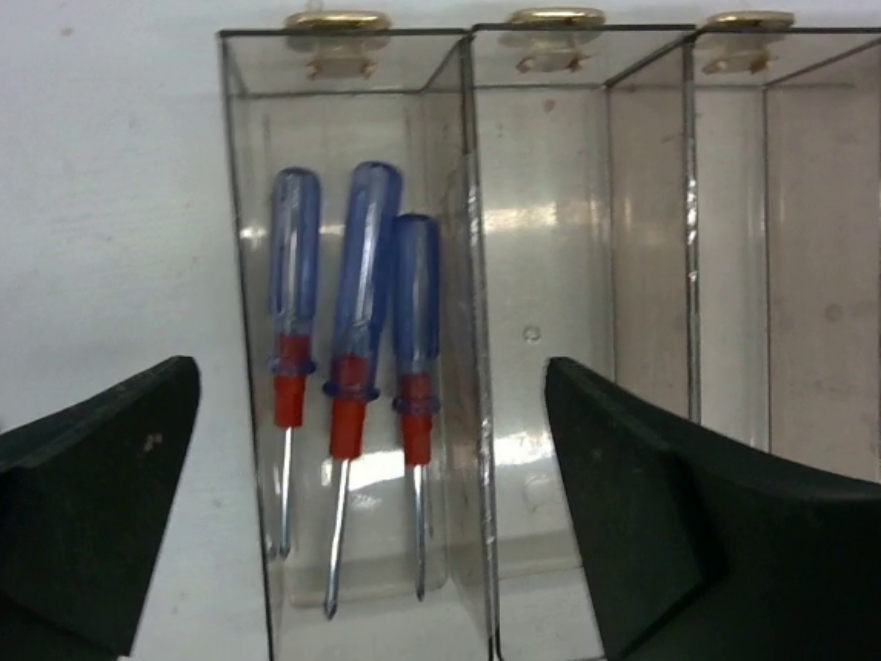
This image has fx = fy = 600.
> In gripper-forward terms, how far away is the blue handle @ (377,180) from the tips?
around 3.9 inches
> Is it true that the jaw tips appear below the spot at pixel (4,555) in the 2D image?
no
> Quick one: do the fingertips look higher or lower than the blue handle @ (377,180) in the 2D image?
lower
